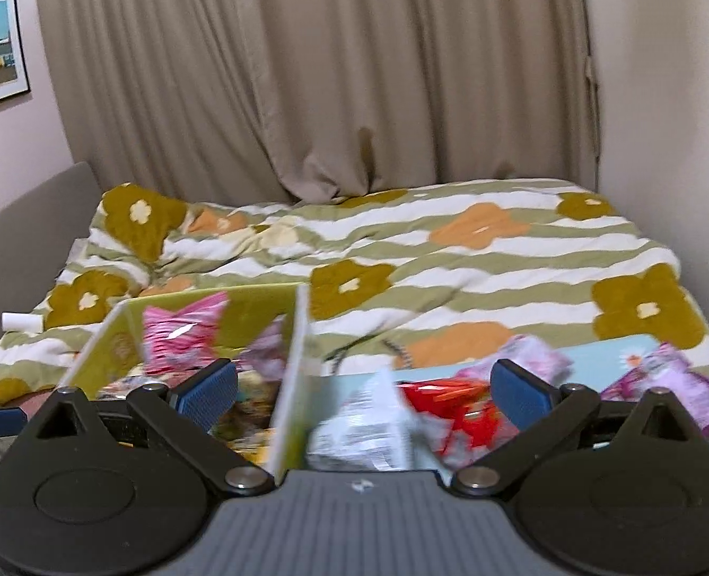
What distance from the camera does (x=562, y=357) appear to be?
36.6 cm

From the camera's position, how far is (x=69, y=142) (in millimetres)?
1328

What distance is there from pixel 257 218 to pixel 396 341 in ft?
2.682

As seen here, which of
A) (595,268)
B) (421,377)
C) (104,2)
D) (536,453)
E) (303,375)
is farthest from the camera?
(104,2)

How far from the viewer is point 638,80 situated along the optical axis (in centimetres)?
85.9

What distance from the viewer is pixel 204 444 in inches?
2.68

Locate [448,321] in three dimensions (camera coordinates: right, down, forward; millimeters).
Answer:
(190, 68, 780)

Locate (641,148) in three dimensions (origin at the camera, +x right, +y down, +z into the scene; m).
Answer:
(0.917, -0.433, 0.955)

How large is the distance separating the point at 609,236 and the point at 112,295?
1.378 m

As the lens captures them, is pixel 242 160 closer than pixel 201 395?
No

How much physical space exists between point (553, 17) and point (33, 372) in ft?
6.198

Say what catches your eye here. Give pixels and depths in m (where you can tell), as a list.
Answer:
- purple pack [694, 394]
- red pack [461, 410]: 0.308 m
- silver pack [360, 426]: 0.291 m

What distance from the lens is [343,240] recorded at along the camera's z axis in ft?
3.759

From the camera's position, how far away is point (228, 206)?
1.555 m

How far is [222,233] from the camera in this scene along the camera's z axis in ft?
4.011

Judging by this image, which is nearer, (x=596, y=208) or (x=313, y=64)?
(x=596, y=208)

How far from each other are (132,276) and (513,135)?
4.551 ft

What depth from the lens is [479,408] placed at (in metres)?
0.303
